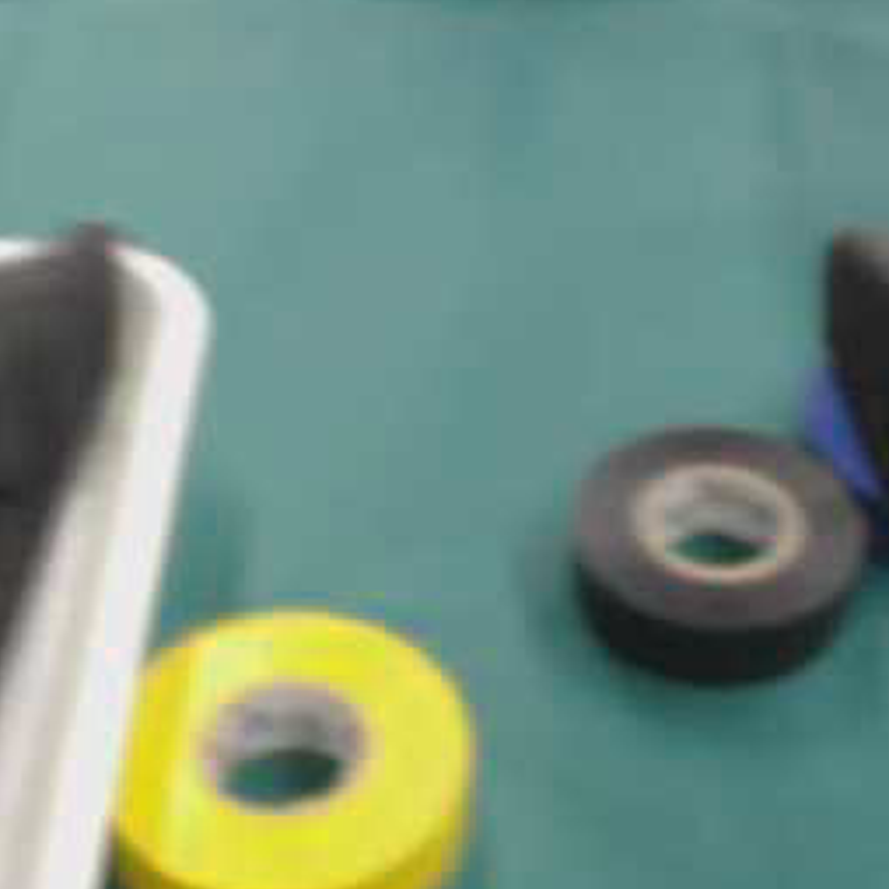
(1) How broad is the black tape roll seen at x=719, y=540?
Solution: 6.5 centimeters.
(2) Estimate the distance from the camera to the black tape roll seen at x=719, y=540.
Solution: 53.1 centimeters.
